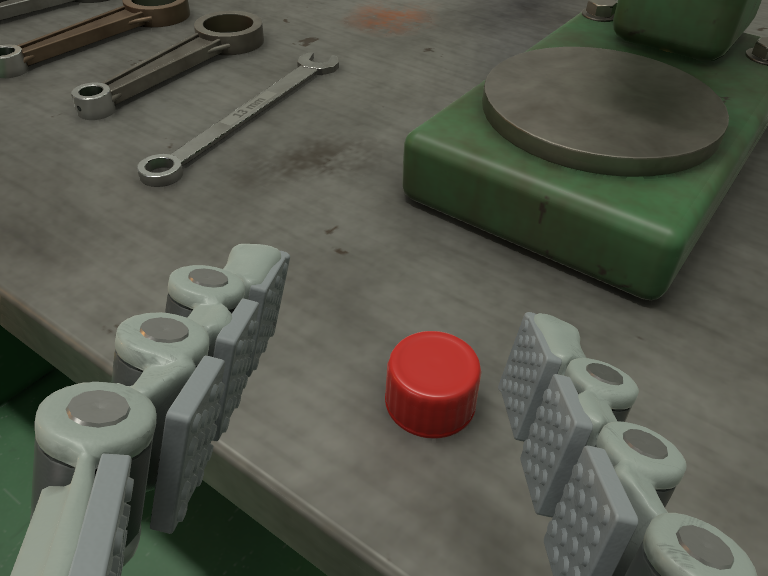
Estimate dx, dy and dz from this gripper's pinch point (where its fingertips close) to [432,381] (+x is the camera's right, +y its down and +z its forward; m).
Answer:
(0.014, 0.018, 0.084)

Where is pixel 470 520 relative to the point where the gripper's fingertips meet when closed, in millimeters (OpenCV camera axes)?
(26, 61, 69)

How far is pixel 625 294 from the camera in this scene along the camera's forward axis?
0.30 m

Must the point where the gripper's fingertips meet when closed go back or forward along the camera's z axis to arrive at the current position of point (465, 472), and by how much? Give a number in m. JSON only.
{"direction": "forward", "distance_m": 0.083}

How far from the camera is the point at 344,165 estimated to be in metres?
0.37

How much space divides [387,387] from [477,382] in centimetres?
3.3

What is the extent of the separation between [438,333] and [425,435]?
0.04m

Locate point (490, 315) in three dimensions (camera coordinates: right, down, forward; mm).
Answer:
(46, 12, 289)

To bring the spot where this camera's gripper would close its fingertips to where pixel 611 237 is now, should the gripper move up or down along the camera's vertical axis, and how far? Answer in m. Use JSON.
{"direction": "up", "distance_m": 0.037}

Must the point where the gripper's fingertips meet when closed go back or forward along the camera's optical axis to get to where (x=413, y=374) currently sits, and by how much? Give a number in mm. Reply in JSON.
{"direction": "forward", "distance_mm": 86}

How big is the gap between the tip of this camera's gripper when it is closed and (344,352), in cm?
12.4

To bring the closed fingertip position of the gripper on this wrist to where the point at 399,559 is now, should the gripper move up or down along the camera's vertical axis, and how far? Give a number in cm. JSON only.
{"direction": "down", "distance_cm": 7.0}

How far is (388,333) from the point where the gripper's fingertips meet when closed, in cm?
13.1

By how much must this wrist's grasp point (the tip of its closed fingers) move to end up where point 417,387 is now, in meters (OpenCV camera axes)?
(0.009, 0.019, 0.082)

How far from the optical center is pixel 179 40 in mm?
494

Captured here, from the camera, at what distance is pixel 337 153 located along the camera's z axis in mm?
382

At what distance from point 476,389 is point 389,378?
0.03 m

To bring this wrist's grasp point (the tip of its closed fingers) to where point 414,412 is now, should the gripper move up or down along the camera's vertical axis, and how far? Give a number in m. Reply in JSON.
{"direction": "down", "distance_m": 0.029}

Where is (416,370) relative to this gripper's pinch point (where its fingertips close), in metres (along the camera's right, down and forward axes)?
(0.009, 0.014, 0.088)

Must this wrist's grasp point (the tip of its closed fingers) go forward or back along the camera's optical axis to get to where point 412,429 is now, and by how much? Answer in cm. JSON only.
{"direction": "forward", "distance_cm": 9.2}
